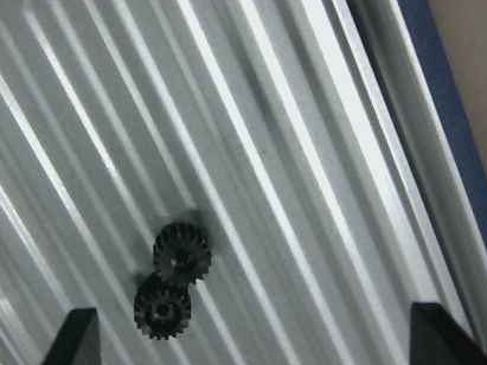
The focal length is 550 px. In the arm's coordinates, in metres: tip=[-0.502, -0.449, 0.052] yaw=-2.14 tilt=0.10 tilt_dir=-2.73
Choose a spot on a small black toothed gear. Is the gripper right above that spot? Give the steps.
Small black toothed gear: at (180, 247)
Spot straight below the gripper: (231, 253)
Error right in the image ≈ -0.020 m
Error up in the image ≈ 0.007 m
Image right, in the arm's axes = (cos(yaw), sin(yaw)) = (cos(-2.14), sin(-2.14)) = (-0.539, -0.842)
Image up, in the arm's axes = (-sin(yaw), cos(yaw)) = (0.842, -0.539)
Move = error right × image right + error up × image up = -0.020 × (-0.539, -0.842) + 0.007 × (0.842, -0.539) = (0.017, 0.013) m
Goal = tip + move = (-0.502, -0.449) + (0.017, 0.013) = (-0.485, -0.436) m
Distance to move = √(0.017² + 0.013²) = 0.021 m
Lined up (within 0.02 m)? 0.021 ≥ 0.02, so no
